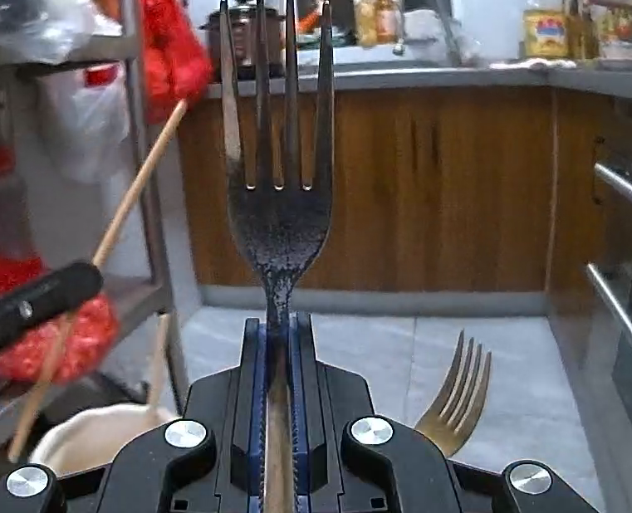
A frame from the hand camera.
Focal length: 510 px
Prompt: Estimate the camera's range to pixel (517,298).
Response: Estimated at 1557 mm.

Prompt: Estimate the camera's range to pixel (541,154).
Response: Estimated at 1387 mm.

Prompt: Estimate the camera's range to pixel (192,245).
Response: Estimated at 1757 mm.

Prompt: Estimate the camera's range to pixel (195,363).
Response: Estimated at 1482 mm.

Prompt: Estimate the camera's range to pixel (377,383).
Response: Estimated at 1347 mm.

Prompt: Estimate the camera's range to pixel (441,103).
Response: Estimated at 1403 mm.

